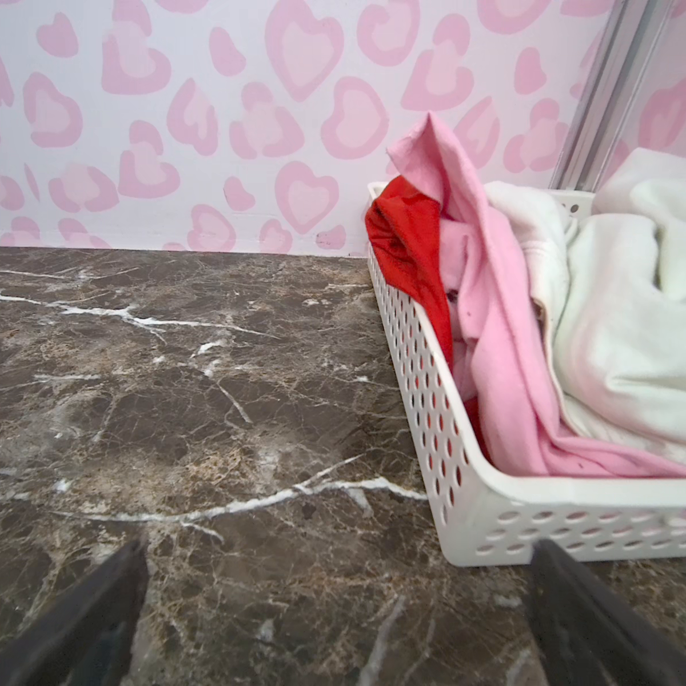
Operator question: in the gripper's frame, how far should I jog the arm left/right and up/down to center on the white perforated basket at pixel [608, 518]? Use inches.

4.1 inches to the right and 1.3 inches down

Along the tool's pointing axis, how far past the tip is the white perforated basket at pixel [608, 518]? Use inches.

1.7 inches

